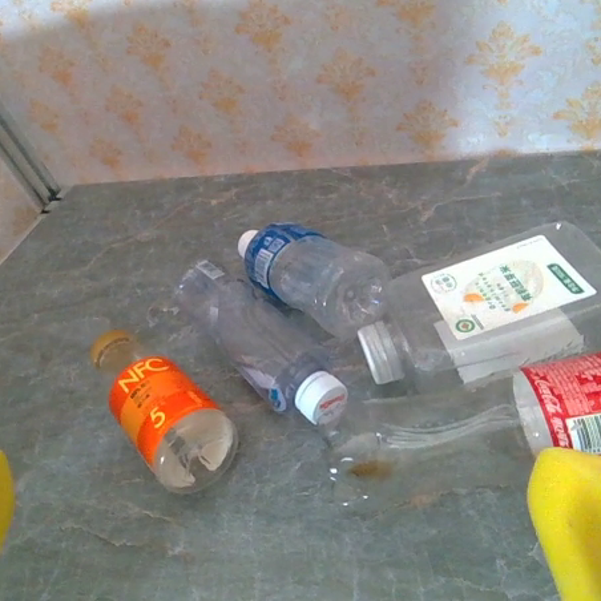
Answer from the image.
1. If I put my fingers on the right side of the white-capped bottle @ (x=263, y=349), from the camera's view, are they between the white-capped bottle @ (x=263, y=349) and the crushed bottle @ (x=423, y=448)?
yes
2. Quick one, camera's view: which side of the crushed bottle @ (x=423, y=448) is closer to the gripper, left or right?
left
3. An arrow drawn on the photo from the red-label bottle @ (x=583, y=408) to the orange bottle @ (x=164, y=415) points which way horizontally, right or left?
left
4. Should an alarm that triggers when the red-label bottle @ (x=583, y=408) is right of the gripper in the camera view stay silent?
no
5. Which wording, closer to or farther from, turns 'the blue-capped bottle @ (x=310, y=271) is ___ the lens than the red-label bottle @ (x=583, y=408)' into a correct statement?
farther from
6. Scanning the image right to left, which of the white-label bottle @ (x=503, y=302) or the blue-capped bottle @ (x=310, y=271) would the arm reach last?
the blue-capped bottle
